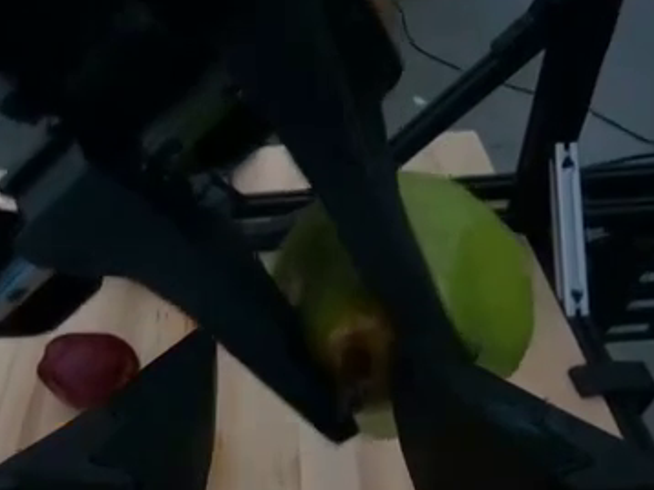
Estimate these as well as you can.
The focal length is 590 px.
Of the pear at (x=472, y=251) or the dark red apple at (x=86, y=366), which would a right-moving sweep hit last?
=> The pear
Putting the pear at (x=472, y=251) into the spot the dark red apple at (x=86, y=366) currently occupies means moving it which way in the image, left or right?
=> Left
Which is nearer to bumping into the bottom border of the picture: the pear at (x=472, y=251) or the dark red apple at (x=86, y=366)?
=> The dark red apple
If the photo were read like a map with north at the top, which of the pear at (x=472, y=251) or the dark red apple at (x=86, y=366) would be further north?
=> The pear
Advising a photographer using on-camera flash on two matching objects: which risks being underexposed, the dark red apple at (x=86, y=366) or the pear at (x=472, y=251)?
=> The dark red apple
